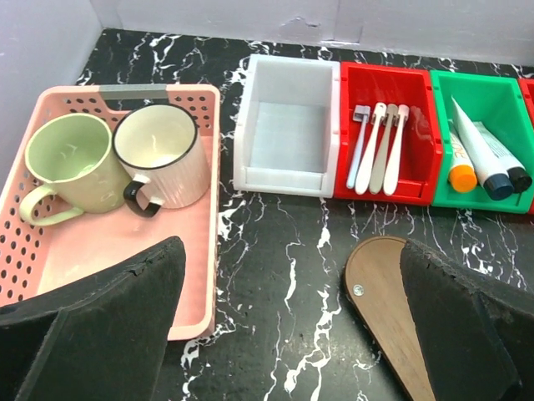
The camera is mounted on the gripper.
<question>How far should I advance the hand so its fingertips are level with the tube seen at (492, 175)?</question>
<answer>0.205 m</answer>
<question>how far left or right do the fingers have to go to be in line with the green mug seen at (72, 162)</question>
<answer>0.261 m to the left</answer>
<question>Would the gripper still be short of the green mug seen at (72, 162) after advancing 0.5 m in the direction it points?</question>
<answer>No</answer>
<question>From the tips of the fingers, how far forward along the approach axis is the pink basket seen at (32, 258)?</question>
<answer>0.117 m</answer>
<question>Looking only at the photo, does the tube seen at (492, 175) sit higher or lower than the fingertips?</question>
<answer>Higher</answer>
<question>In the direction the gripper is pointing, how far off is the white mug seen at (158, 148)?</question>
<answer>0.230 m</answer>
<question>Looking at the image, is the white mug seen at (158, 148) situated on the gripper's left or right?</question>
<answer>Left</answer>
